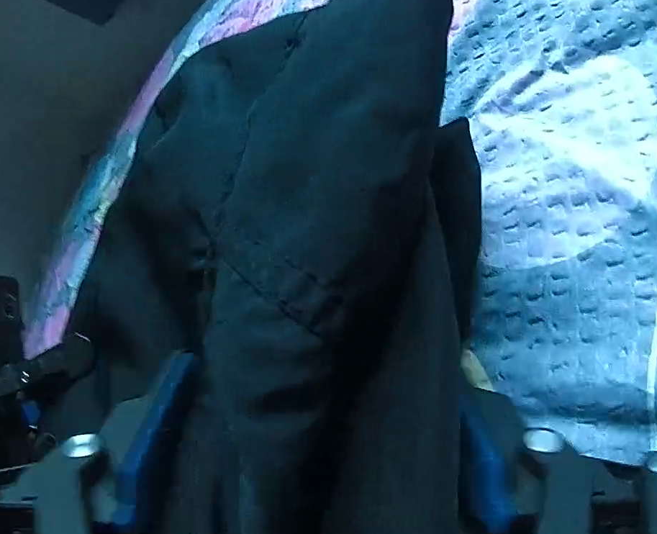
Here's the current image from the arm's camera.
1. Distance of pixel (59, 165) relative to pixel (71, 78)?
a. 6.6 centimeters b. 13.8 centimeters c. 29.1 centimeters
c
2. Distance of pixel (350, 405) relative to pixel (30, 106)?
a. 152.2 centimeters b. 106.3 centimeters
a
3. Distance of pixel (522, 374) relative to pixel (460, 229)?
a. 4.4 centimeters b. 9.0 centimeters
a
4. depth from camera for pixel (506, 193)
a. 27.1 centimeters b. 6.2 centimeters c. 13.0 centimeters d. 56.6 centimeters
c
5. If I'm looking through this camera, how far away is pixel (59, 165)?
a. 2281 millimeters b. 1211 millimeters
b
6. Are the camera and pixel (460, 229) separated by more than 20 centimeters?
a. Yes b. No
b
